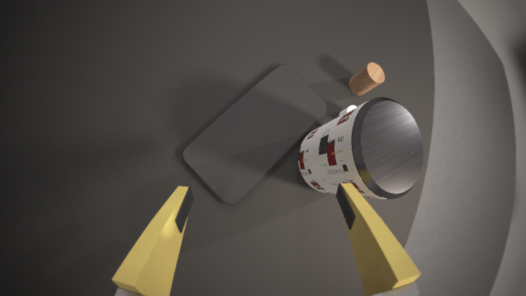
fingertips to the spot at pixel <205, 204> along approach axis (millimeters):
58
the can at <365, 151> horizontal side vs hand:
right
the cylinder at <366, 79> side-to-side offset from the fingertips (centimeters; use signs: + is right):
12.2
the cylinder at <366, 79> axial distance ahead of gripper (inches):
5.4
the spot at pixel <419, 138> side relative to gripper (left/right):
right
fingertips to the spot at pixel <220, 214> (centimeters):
10.2
